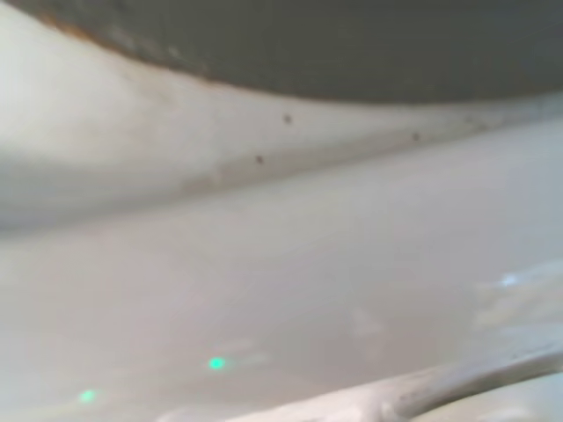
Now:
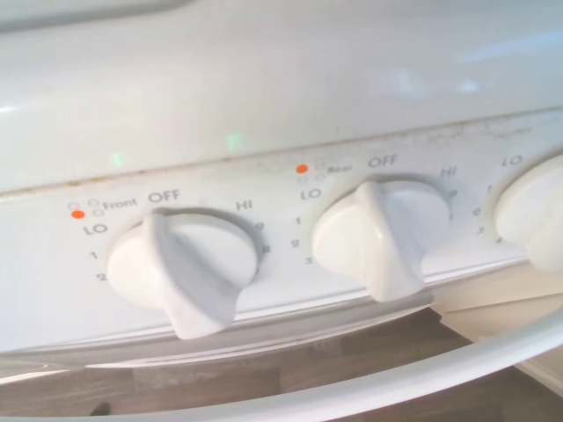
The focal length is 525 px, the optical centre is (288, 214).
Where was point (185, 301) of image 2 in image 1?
out of view
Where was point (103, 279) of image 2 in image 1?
out of view
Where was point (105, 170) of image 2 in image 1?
out of view
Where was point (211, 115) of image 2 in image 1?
out of view
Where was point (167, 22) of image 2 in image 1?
out of view
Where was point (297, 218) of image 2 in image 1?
out of view
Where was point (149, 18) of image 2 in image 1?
out of view
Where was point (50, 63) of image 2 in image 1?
out of view
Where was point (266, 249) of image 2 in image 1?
out of view
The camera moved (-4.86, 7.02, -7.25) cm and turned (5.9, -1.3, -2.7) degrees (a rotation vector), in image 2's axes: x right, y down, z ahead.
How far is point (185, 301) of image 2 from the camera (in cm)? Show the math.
Match in image 1: out of view, so can't triangulate
Depth by eye ≈ 16.5 cm
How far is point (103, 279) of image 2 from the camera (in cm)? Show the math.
Match in image 1: out of view, so can't triangulate
Depth by eye ≈ 18.9 cm
